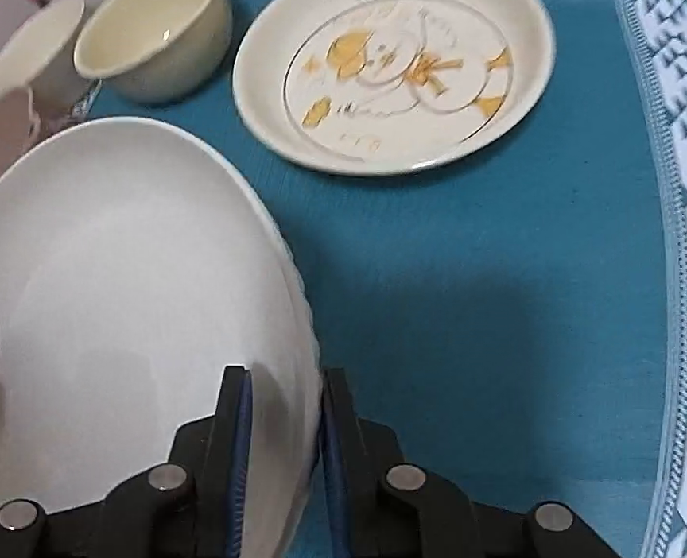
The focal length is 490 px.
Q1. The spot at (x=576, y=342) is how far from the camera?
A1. It's about 18.6 cm away.

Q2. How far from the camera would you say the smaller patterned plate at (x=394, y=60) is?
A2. Roughly 25.4 cm.

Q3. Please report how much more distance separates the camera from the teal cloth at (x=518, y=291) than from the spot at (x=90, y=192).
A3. Close to 4.2 cm.

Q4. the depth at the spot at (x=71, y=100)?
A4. Looks like 33.8 cm.

